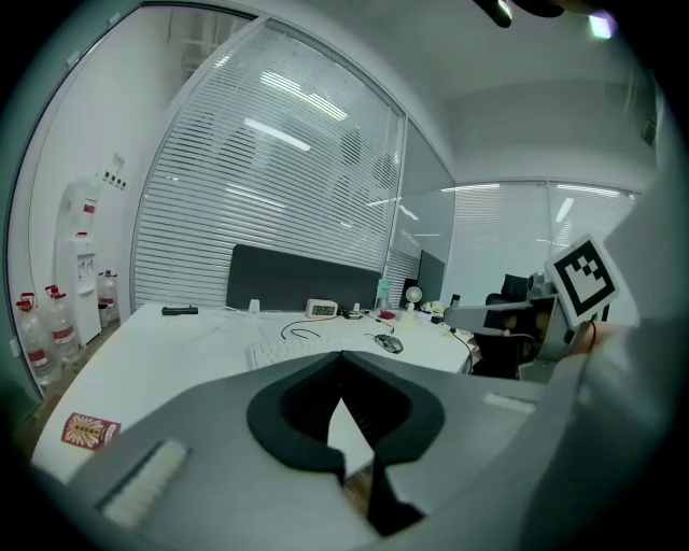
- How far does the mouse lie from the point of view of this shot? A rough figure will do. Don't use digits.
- fifty-two centimetres
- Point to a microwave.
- not in the image
